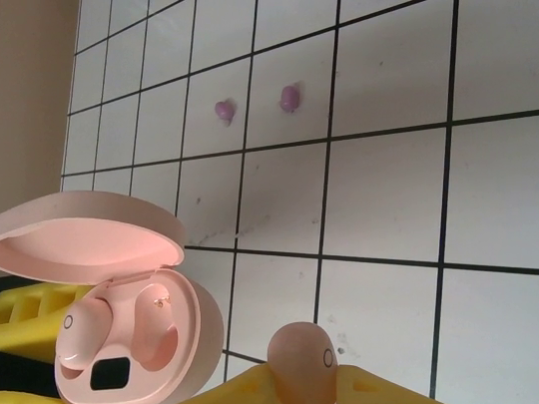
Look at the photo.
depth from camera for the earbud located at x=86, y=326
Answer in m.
0.115 m
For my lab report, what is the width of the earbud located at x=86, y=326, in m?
0.013 m
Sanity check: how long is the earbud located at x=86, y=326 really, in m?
0.021 m
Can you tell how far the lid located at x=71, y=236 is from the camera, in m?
0.114 m
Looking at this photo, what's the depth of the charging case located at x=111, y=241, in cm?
11.9 cm
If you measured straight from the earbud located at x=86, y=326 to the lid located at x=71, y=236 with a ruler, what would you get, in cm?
2.7 cm
